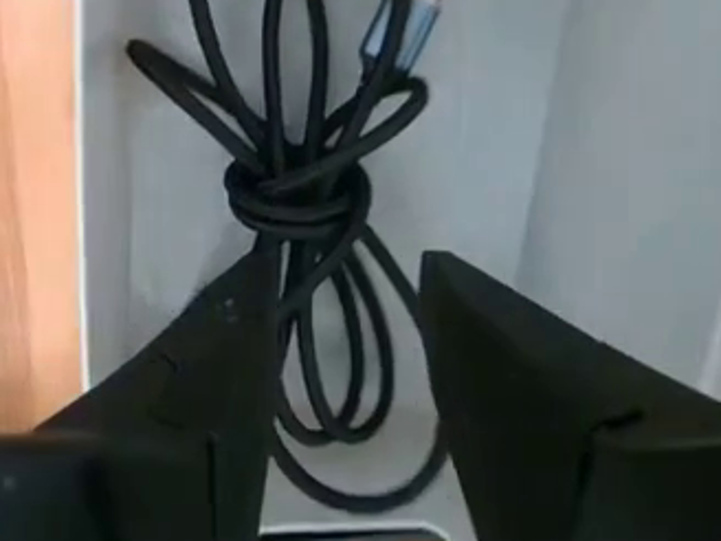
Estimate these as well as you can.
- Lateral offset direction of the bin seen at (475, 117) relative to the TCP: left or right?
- right
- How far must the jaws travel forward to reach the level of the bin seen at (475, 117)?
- Around 114 mm to go.
